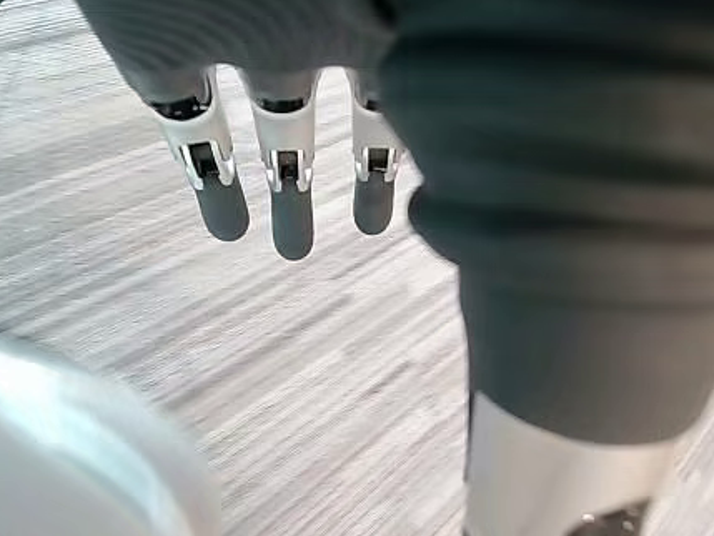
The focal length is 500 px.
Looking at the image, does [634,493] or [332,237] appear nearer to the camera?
[634,493]

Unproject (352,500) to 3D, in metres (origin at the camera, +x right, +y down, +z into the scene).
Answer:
(-0.006, 0.294, 0.608)

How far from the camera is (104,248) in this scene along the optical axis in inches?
20.26

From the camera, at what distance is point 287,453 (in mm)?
574

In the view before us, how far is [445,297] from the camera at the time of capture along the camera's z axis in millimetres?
767

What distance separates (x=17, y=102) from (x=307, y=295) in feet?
1.218

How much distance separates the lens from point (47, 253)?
1.587ft

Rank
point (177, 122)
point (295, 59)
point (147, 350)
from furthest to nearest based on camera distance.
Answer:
point (147, 350)
point (177, 122)
point (295, 59)

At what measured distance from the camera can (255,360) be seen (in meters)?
0.578

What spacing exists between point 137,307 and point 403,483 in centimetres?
41.2

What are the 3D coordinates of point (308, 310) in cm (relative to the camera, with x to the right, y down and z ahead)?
(-6.2, 5.4, 63.2)

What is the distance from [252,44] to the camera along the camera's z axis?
66 mm

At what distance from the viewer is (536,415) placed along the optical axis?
61mm

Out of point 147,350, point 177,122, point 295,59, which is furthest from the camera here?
point 147,350

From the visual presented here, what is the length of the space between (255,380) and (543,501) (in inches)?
21.20

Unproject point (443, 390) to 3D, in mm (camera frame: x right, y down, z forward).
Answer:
(126, 180, 728)

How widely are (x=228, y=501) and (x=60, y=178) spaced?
38.9cm

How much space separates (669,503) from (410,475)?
616 millimetres

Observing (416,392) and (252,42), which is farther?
(416,392)

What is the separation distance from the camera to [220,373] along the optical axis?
21.69 inches

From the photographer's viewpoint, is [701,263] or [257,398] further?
[257,398]

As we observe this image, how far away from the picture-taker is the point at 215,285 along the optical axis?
22.50 inches

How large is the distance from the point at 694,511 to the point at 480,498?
1214 mm
